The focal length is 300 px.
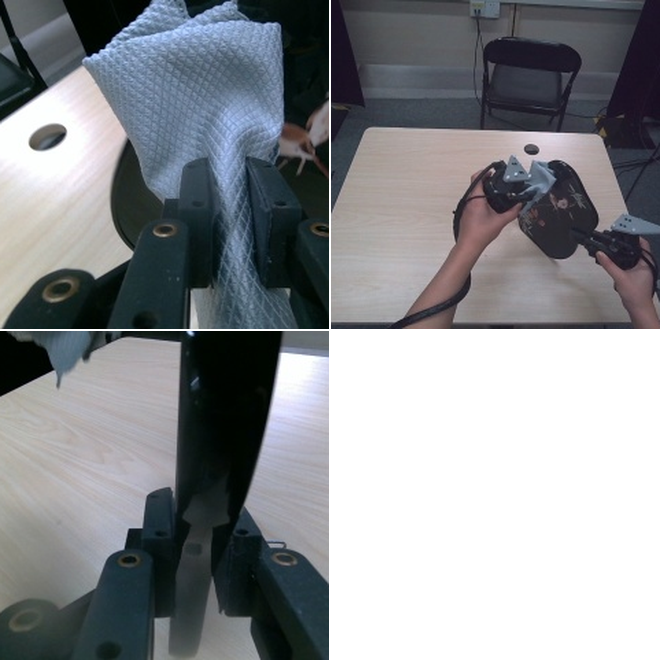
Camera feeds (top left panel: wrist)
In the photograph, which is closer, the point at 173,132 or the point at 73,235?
the point at 173,132

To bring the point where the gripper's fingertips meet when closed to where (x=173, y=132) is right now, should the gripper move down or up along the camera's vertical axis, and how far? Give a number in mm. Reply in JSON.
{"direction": "up", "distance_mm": 17}

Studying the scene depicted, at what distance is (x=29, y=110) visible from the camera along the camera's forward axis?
0.452 metres

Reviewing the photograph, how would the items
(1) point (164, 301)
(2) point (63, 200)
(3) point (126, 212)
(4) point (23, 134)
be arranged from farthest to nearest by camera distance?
(4) point (23, 134) > (2) point (63, 200) > (3) point (126, 212) > (1) point (164, 301)

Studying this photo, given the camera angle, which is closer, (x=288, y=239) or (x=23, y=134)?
(x=288, y=239)

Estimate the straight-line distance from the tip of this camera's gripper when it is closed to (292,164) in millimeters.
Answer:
62

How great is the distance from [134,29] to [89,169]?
0.283 meters

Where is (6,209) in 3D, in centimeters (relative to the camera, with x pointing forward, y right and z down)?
(34.6, -17.3, 4.9)

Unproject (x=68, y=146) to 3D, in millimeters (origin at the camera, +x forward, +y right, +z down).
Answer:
(394, -122, -24)

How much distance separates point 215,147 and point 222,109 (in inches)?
0.52

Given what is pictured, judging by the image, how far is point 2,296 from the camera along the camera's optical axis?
284 millimetres

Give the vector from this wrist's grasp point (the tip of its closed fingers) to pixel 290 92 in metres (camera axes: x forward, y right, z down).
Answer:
(0.018, 0.033, -0.039)

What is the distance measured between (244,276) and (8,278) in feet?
0.929

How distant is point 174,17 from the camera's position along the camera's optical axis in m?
0.094

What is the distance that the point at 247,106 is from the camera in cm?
9.8

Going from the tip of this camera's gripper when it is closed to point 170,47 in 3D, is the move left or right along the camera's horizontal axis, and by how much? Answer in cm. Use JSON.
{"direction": "left", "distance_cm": 2.1}

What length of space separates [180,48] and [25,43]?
5.379 ft

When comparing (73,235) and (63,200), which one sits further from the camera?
(63,200)

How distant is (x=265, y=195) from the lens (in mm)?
74

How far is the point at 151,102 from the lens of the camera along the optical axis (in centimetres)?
9.7

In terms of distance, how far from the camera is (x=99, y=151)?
0.379 meters

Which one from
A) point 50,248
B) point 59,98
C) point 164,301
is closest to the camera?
point 164,301

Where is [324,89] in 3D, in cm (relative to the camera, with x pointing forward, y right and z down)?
(12.5, 7.1, -3.4)

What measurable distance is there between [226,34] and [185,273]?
7.0 cm

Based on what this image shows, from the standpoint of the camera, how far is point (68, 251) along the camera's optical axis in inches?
11.86

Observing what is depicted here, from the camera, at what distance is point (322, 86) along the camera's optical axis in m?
0.125

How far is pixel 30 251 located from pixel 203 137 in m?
0.271
